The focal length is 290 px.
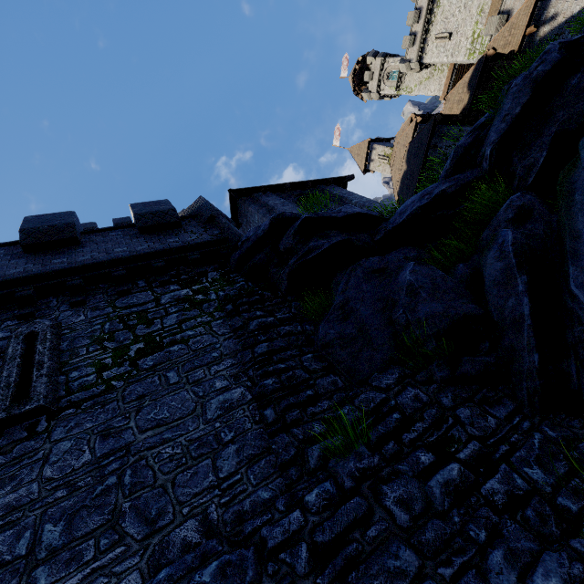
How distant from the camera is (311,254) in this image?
7191mm

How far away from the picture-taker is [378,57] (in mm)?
49719

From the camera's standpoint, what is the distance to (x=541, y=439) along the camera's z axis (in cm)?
387

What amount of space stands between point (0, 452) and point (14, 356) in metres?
1.98

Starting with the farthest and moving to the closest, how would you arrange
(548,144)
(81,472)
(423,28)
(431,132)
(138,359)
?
(423,28)
(431,132)
(548,144)
(138,359)
(81,472)

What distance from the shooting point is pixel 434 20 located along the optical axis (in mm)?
39000

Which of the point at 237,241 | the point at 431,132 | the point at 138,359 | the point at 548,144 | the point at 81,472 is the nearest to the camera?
the point at 81,472

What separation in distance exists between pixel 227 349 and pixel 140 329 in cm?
208

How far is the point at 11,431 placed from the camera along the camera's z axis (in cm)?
446

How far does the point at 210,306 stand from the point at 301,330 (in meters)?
2.43

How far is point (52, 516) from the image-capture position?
3.59m

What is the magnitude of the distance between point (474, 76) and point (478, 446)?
2139 centimetres

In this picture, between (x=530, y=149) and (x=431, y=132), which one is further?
(x=431, y=132)

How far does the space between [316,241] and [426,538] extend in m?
5.84

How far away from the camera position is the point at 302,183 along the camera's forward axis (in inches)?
599

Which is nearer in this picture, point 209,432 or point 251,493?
point 251,493

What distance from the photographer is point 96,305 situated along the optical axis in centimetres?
708

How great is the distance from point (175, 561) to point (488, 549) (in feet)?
11.1

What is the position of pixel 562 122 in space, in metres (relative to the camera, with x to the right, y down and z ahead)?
(6.00, -3.76, 6.48)

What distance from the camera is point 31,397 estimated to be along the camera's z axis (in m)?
4.79

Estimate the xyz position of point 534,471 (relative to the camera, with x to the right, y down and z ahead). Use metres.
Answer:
(2.95, 2.18, 3.55)

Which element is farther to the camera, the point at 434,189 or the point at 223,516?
the point at 434,189

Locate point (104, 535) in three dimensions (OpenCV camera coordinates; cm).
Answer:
(-223, 289, 346)
